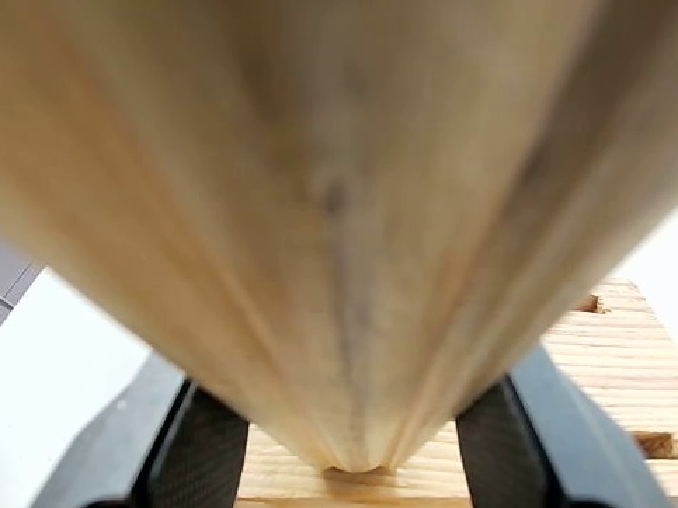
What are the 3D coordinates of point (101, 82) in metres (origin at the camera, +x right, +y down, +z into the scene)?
(-0.019, -0.014, 0.038)

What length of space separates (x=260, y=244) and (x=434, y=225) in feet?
0.064

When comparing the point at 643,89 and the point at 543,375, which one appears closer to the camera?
the point at 643,89

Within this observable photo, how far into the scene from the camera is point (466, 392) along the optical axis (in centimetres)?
6.8

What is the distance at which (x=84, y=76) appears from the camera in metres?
0.037

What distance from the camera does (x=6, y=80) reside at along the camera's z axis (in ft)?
0.122

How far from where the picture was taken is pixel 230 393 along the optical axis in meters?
0.068

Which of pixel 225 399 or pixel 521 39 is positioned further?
pixel 225 399

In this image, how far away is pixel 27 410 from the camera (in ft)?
0.611

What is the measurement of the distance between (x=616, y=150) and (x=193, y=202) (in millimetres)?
42

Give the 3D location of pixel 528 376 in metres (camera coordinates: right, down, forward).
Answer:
(0.030, 0.019, 0.063)

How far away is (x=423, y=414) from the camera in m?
0.071

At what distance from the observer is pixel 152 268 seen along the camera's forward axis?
0.051 m

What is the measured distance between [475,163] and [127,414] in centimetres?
5.8

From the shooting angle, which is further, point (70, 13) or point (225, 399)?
point (225, 399)

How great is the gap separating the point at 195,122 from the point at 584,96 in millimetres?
35

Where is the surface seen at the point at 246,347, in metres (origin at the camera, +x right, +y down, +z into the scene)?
(-0.013, 0.013, 0.061)

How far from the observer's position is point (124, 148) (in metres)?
0.041

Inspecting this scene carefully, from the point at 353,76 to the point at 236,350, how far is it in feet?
0.132

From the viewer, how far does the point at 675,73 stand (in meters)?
0.036
